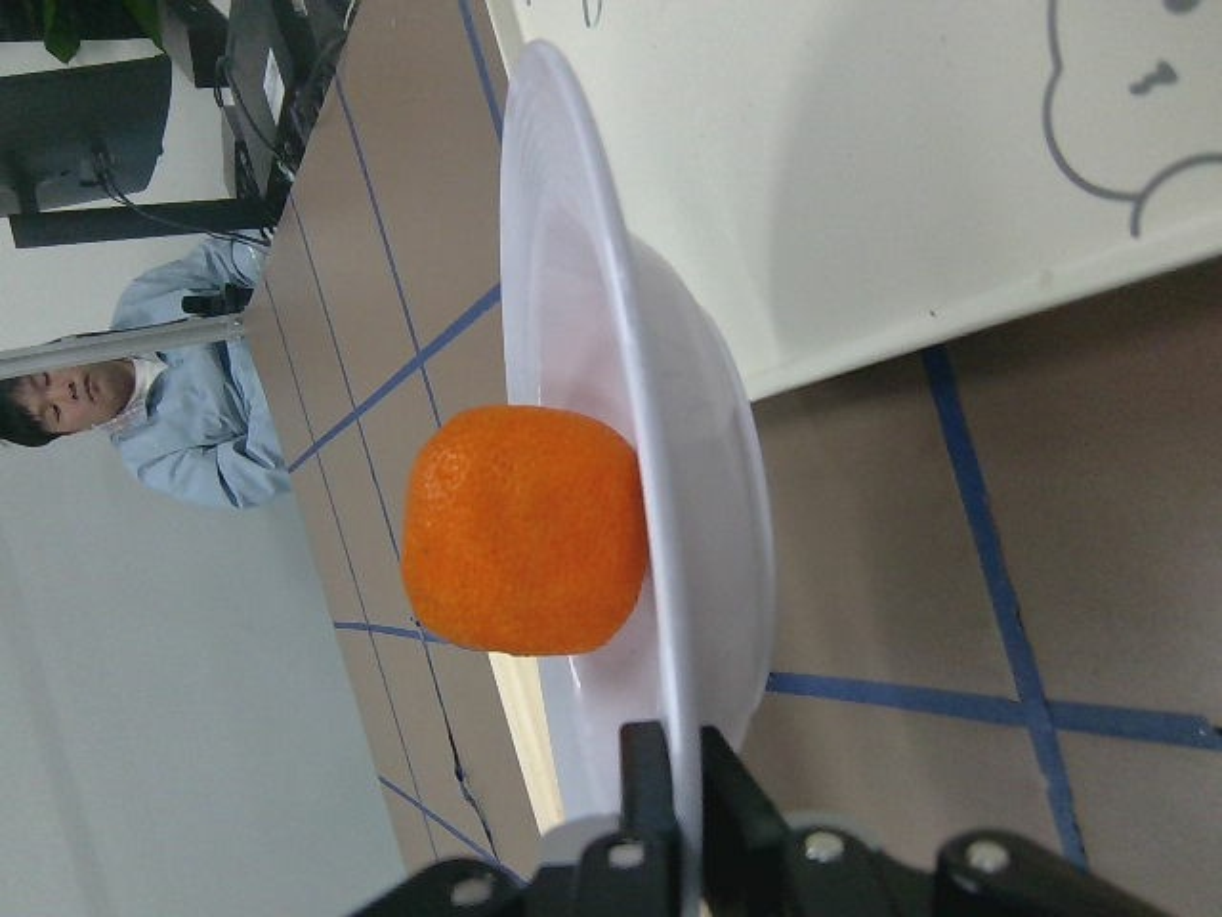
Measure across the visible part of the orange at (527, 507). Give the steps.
Real size ≈ 5.0 cm
Endpoints: (517, 654), (535, 408)
Size in pixels = √((535 − 517)² + (654 − 408)²) = 247 px
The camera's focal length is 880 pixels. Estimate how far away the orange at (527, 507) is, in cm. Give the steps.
Distance from the camera = focal length × real size ÷ size in pixels = 880 × 5.0 ÷ 247 = 17.8 cm
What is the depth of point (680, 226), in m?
0.370
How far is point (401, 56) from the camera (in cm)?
57.6
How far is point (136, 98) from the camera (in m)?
0.940
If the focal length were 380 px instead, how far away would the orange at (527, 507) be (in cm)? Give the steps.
Distance from the camera = focal length × real size ÷ size in pixels = 380 × 5.0 ÷ 247 = 7.7 cm
